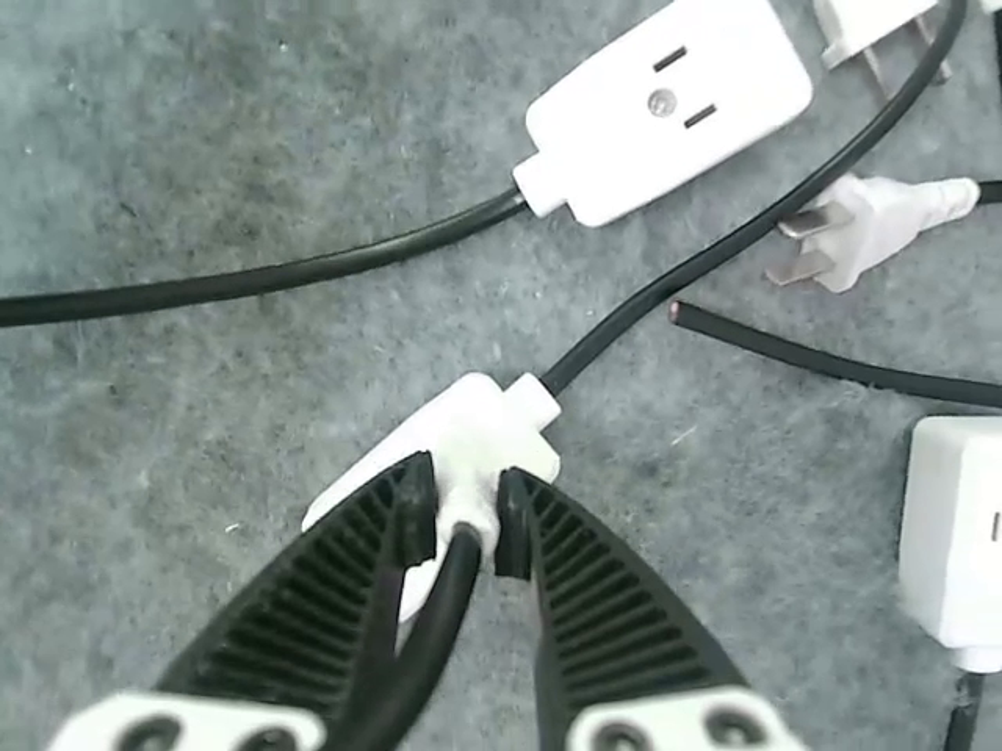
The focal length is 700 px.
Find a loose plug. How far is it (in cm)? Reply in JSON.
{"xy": [860, 227], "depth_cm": 15.1}
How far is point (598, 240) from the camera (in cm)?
14.8
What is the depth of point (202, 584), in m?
0.150
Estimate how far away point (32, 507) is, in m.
0.146
